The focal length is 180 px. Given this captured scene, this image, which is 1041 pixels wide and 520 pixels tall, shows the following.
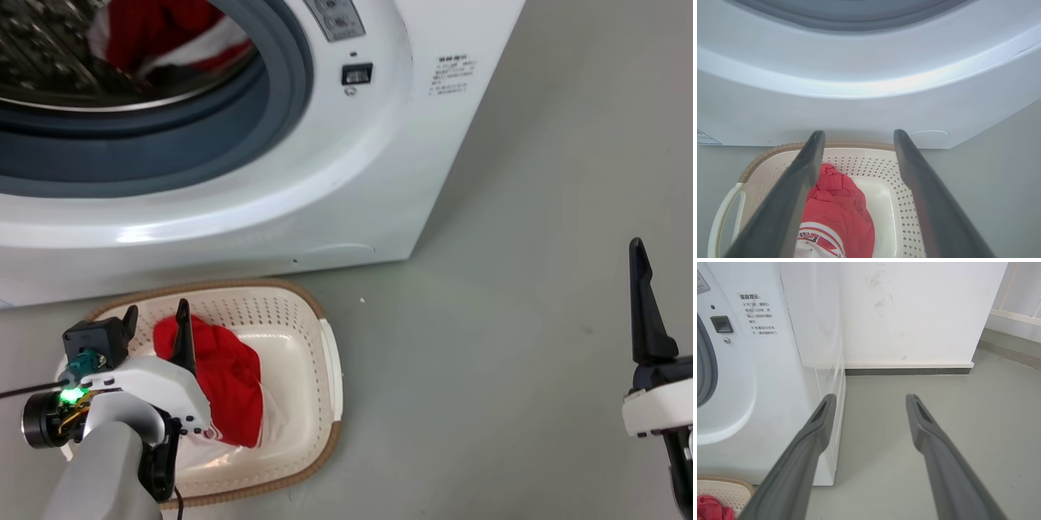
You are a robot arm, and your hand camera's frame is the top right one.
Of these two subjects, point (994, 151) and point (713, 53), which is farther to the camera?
point (994, 151)

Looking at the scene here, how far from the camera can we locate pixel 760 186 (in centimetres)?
27.4

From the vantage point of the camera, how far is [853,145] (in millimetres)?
290

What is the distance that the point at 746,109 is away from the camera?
0.243m

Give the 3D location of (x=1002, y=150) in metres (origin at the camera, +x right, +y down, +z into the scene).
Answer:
(0.391, 0.063, 0.522)

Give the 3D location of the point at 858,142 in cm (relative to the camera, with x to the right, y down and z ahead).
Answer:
(-1.8, 2.3, 29.1)

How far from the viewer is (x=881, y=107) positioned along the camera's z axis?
254 millimetres

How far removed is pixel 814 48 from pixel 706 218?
15.96 inches

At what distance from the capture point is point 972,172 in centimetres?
47.5

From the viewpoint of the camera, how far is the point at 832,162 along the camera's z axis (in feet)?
1.095

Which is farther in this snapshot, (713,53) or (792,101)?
(792,101)

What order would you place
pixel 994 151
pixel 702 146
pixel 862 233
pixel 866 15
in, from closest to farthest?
pixel 866 15
pixel 862 233
pixel 702 146
pixel 994 151

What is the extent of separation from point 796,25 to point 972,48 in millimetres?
182

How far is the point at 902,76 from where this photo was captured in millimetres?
222

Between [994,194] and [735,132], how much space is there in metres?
0.602

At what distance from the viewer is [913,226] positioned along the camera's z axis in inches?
12.82

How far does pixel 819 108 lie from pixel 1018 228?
1.768 ft

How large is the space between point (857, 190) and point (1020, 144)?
1.716ft

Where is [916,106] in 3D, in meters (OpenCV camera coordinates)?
(0.067, -0.032, 0.254)

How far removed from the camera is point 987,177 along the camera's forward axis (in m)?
0.474

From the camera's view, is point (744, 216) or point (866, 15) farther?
point (744, 216)

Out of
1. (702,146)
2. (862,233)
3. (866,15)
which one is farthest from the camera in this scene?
(702,146)

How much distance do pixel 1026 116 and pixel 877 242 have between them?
0.634m
